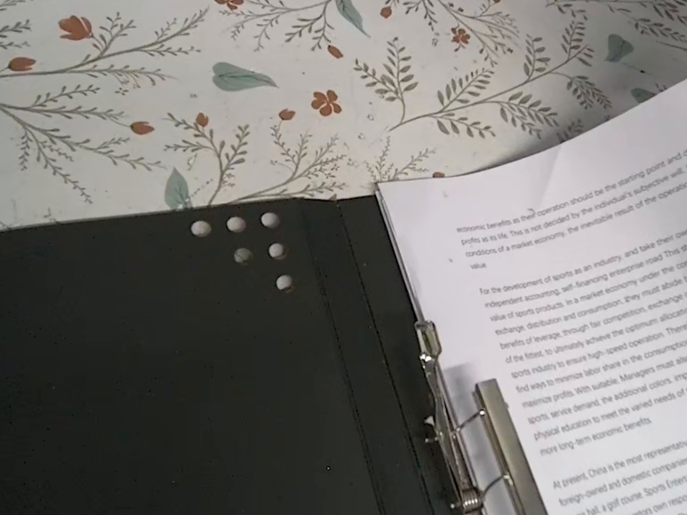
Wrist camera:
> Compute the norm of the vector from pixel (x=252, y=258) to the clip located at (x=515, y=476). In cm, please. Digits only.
13.2
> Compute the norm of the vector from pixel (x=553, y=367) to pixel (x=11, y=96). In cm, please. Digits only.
26.8
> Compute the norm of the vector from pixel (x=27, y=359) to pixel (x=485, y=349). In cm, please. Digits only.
18.1
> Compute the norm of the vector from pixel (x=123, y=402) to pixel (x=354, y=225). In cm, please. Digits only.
12.1
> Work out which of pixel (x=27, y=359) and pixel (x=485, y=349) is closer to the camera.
pixel (x=27, y=359)
